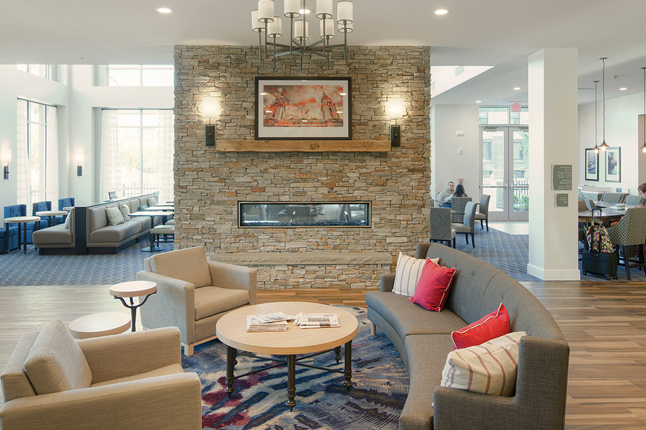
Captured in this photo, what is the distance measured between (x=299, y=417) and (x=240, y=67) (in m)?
4.81

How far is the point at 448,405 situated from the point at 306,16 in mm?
4016

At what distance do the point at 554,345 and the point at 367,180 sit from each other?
16.0 ft

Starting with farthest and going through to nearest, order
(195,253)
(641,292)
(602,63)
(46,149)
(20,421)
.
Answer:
(46,149)
(602,63)
(641,292)
(195,253)
(20,421)

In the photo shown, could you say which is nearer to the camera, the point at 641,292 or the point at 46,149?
the point at 641,292

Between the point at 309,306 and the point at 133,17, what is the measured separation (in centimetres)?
354

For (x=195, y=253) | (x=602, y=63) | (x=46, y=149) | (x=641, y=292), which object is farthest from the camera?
(x=46, y=149)

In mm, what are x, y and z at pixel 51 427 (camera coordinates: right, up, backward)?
(-1089, -851, -2119)

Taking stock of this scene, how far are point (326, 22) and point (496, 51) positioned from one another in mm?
4325

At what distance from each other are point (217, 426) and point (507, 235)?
9.94 metres

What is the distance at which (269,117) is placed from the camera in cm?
677

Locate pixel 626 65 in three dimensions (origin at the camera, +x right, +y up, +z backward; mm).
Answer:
(4726, 2326, -8382)

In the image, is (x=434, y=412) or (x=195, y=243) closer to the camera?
(x=434, y=412)

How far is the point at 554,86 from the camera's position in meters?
7.11

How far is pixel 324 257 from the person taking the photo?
6.95 m

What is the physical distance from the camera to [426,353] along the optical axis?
321cm

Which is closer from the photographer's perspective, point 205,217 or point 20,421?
point 20,421

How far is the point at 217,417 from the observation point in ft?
10.5

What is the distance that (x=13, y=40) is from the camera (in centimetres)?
644

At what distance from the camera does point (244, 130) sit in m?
6.82

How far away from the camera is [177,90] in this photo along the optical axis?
678 centimetres

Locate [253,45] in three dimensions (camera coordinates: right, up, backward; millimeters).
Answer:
(-891, 2164, -6771)

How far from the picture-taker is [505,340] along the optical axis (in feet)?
8.20
